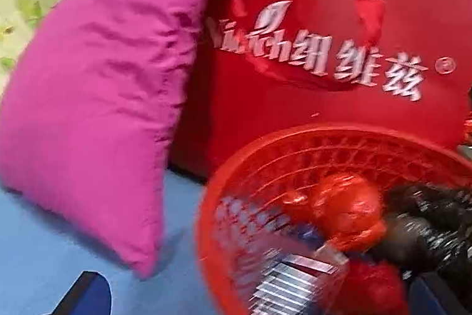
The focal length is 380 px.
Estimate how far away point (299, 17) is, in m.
0.34
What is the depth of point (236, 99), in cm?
40.3
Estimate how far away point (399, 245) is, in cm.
26.1
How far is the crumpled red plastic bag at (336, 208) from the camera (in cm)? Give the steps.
True size ≈ 4.8 cm
Edges: (321, 233), (358, 176)
Size in the image = sqrt((358 - 321)^2 + (233 - 176)^2) = 68 px
Depth = focal length * true size / size in the image = 380 * 4.8 / 68 = 26.8 cm
